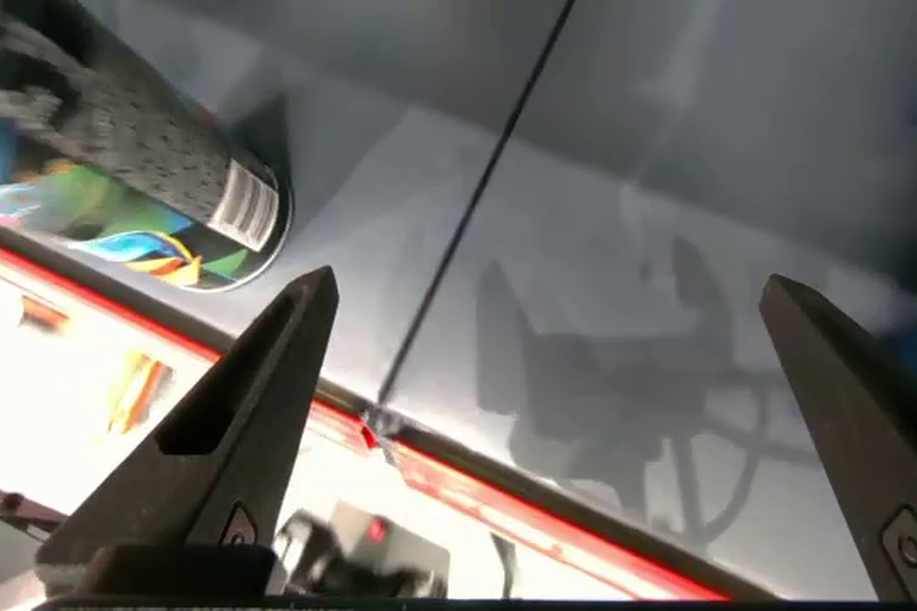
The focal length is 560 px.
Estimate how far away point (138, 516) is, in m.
0.07
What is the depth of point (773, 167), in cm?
23.6
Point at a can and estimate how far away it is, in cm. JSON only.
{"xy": [114, 175], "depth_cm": 15.1}
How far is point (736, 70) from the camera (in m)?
0.25
